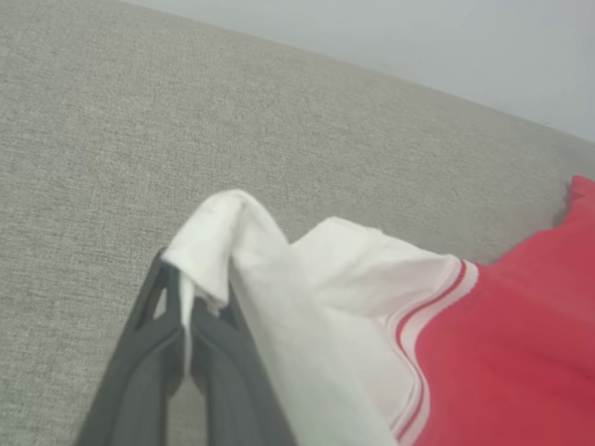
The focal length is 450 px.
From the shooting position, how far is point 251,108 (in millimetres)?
299

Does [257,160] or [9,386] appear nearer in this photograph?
[9,386]

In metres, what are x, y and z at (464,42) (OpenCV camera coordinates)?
(0.213, -0.235, 0.633)

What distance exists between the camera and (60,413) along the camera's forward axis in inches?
5.34

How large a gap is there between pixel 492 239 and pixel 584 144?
0.30m

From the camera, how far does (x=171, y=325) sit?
0.07 meters

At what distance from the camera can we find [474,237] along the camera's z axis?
29.4 cm

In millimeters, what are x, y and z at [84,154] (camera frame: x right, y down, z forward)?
(-106, -35, 209)

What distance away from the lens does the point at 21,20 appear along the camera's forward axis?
27.7cm

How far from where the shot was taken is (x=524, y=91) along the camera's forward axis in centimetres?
70.5

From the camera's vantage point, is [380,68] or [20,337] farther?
[380,68]

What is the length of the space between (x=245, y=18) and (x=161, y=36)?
0.797 ft

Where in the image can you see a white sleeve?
[380,277]

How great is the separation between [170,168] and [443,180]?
0.19 meters

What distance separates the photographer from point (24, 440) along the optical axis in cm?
12.7

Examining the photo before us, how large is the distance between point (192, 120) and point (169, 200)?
7.3 centimetres

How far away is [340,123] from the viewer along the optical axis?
33.3 cm

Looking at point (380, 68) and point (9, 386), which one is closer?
point (9, 386)
